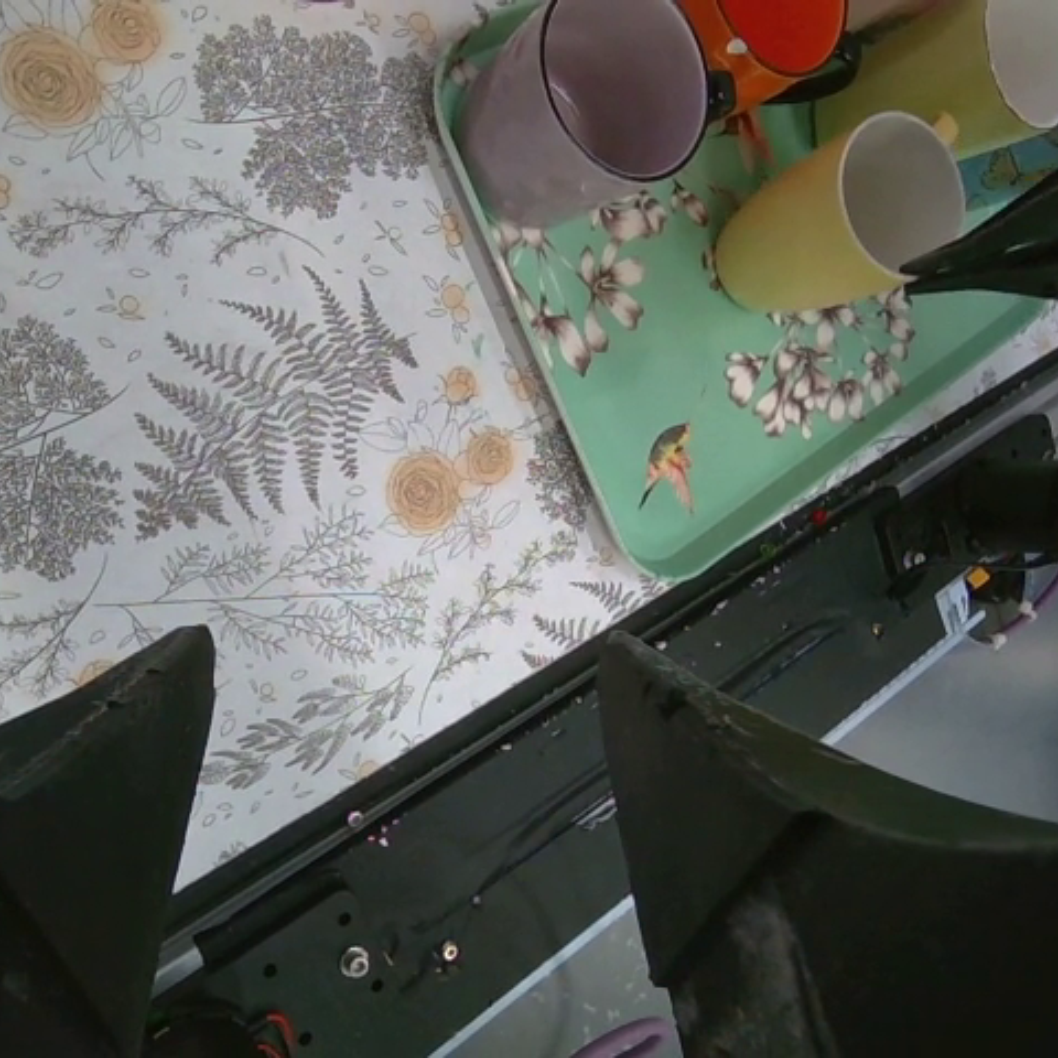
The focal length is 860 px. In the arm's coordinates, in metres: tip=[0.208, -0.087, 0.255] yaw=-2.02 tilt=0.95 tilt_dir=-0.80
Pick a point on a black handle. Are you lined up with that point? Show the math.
Black handle: at (845, 60)
Where the gripper would land if lowered vertically: (160, 583)
Gap right in the image ~ 0.320 m
Gap up in the image ~ 0.266 m
Image right, in the arm's axes = (cos(yaw), sin(yaw)) = (cos(-2.02), sin(-2.02)) = (-0.434, -0.901)
Image up, in the arm's axes = (-sin(yaw), cos(yaw)) = (0.901, -0.434)
Move = gap right * image right + gap up * image up = 0.320 * (-0.434, -0.901) + 0.266 * (0.901, -0.434) = (0.101, -0.404) m
Goal = tip + move = (0.208, -0.087) + (0.101, -0.404) = (0.309, -0.491) m
Length of the move = sqrt(0.101**2 + (-0.404)**2) = 0.416 m
Lined up (within 0.02 m)? 0.416 >= 0.02, so no
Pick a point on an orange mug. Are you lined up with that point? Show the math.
Orange mug: at (776, 45)
Where the gripper would land if lowered vertically: (160, 583)
Gap right in the image ~ 0.258 m
Gap up in the image ~ 0.251 m
Image right, in the arm's axes = (cos(yaw), sin(yaw)) = (cos(-2.02), sin(-2.02)) = (-0.434, -0.901)
Image up, in the arm's axes = (-sin(yaw), cos(yaw)) = (0.901, -0.434)
Move = gap right * image right + gap up * image up = 0.258 * (-0.434, -0.901) + 0.251 * (0.901, -0.434) = (0.114, -0.341) m
Goal = tip + move = (0.208, -0.087) + (0.114, -0.341) = (0.322, -0.428) m
Length of the move = sqrt(0.114**2 + (-0.341)**2) = 0.360 m
Lined up (within 0.02 m)? 0.360 >= 0.02, so no
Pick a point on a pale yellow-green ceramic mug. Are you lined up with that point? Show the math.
Pale yellow-green ceramic mug: at (827, 236)
Where the gripper would land if lowered vertically: (160, 583)
Gap right in the image ~ 0.296 m
Gap up in the image ~ 0.168 m
Image right, in the arm's axes = (cos(yaw), sin(yaw)) = (cos(-2.02), sin(-2.02)) = (-0.434, -0.901)
Image up, in the arm's axes = (-sin(yaw), cos(yaw)) = (0.901, -0.434)
Move = gap right * image right + gap up * image up = 0.296 * (-0.434, -0.901) + 0.168 * (0.901, -0.434) = (0.023, -0.340) m
Goal = tip + move = (0.208, -0.087) + (0.023, -0.340) = (0.231, -0.427) m
Length of the move = sqrt(0.023**2 + (-0.340)**2) = 0.341 m
Lined up (within 0.02 m)? 0.341 >= 0.02, so no
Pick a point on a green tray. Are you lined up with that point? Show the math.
Green tray: at (713, 402)
Where the gripper would land if lowered vertically: (160, 583)
Gap right in the image ~ 0.310 m
Gap up in the image ~ 0.102 m
Image right, in the arm's axes = (cos(yaw), sin(yaw)) = (cos(-2.02), sin(-2.02)) = (-0.434, -0.901)
Image up, in the arm's axes = (-sin(yaw), cos(yaw)) = (0.901, -0.434)
Move = gap right * image right + gap up * image up = 0.310 * (-0.434, -0.901) + 0.102 * (0.901, -0.434) = (-0.043, -0.324) m
Goal = tip + move = (0.208, -0.087) + (-0.043, -0.324) = (0.165, -0.411) m
Length of the move = sqrt((-0.043)**2 + (-0.324)**2) = 0.327 m
Lined up (within 0.02 m)? 0.327 >= 0.02, so no
